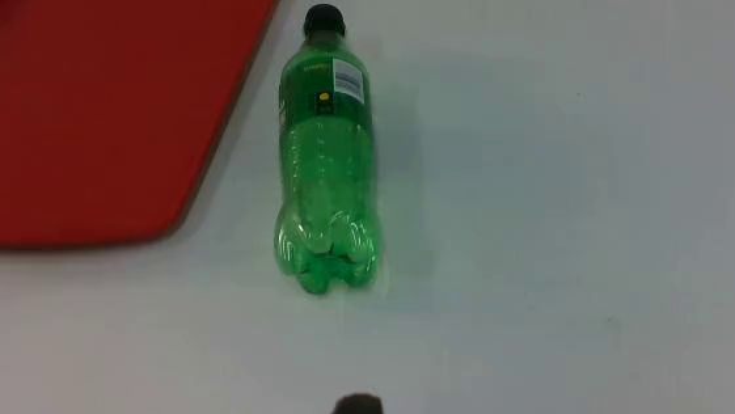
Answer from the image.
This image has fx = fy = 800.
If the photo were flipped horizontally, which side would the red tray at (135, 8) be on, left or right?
right

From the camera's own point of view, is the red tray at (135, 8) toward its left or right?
left

